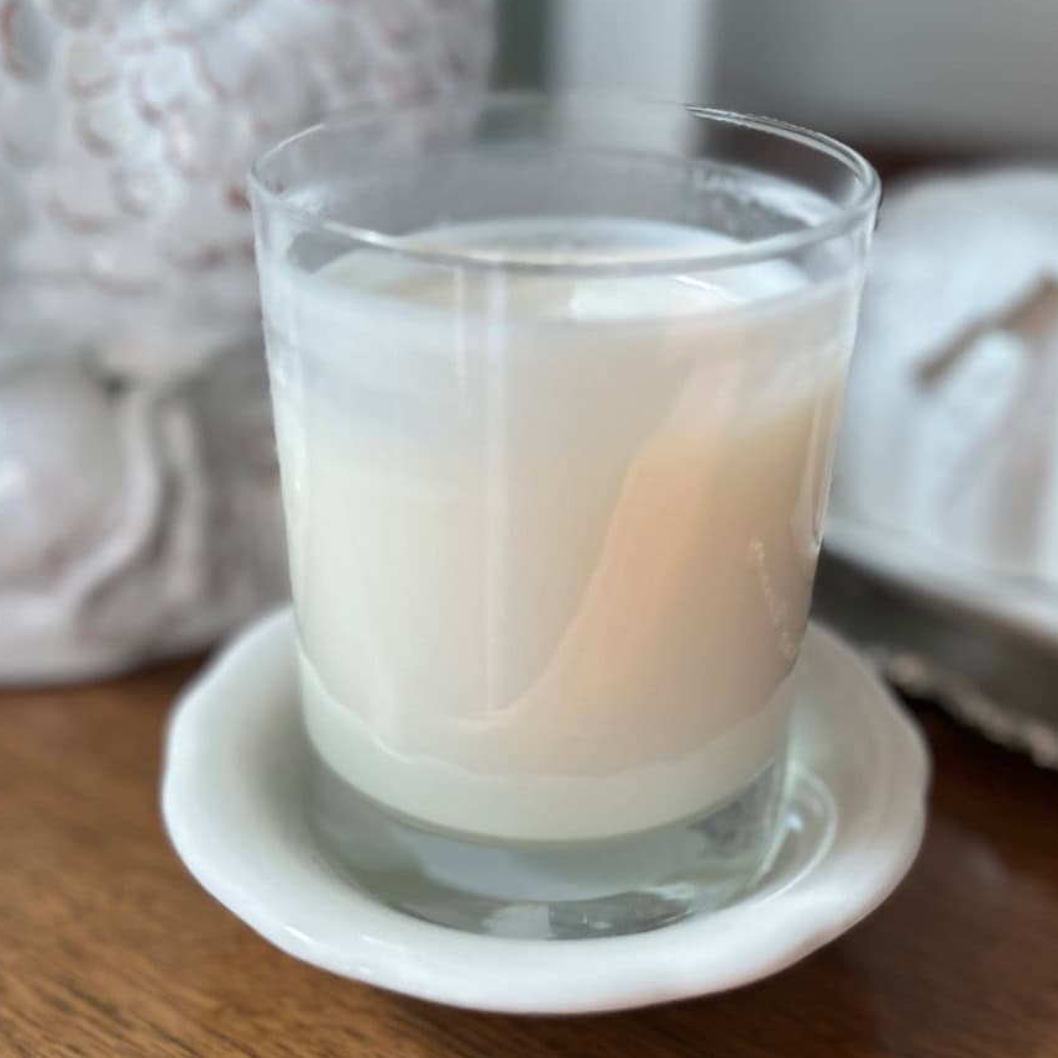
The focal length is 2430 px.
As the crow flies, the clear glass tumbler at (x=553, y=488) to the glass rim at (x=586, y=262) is 3.0 centimeters.
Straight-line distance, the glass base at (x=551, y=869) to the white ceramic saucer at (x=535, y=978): 2.9 centimeters.
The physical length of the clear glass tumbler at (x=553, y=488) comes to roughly 11.5 centimeters.
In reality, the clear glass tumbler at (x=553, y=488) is 7.4 centimeters wide.
